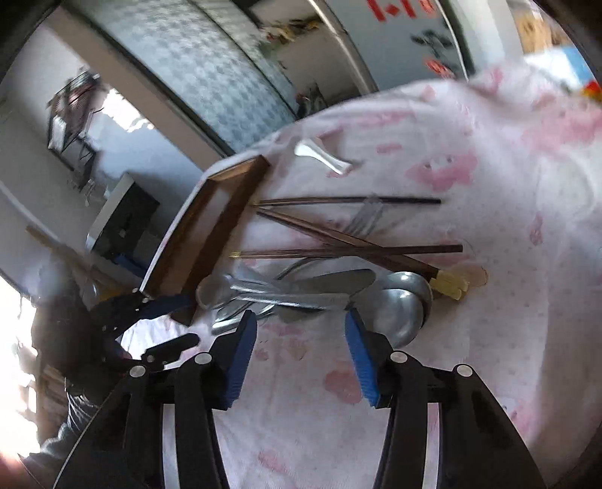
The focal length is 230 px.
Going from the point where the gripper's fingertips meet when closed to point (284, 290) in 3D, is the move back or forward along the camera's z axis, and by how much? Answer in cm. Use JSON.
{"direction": "forward", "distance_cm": 6.2}

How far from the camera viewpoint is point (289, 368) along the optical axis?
6.30 inches

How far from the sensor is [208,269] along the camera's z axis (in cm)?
28.7

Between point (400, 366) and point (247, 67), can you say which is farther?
point (247, 67)

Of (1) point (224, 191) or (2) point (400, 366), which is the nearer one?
(2) point (400, 366)

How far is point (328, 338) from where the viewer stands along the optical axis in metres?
0.156

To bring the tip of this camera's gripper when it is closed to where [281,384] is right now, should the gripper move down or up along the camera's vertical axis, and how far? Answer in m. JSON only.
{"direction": "down", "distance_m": 0.063}

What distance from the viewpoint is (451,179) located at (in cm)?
16.0

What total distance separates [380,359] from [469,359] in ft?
0.237

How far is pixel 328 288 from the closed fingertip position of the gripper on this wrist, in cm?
5.4

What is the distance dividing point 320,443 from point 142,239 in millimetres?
1436

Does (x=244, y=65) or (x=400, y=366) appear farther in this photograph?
(x=244, y=65)

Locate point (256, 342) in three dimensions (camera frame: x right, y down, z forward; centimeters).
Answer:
(-3.9, 7.8, 19.0)

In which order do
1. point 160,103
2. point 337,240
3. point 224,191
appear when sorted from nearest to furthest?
point 337,240 < point 224,191 < point 160,103

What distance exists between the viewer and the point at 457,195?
0.150 m

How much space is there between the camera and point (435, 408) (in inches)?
3.62

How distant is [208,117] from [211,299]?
1.007 metres

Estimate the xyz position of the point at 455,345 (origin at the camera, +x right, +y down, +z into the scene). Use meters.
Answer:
(0.091, 0.054, 0.105)

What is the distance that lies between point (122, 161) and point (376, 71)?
110.4 cm

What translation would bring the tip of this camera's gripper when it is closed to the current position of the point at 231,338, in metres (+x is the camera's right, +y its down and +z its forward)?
(-0.031, 0.001, -0.035)

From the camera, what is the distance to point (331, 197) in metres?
0.230

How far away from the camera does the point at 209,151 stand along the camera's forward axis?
2.749 feet

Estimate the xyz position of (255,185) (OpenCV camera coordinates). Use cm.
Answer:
(-6.8, -10.4, 33.9)

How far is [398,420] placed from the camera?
0.155ft

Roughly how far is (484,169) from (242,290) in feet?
0.839

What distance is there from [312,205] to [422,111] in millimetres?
196

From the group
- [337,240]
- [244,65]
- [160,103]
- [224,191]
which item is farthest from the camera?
[244,65]
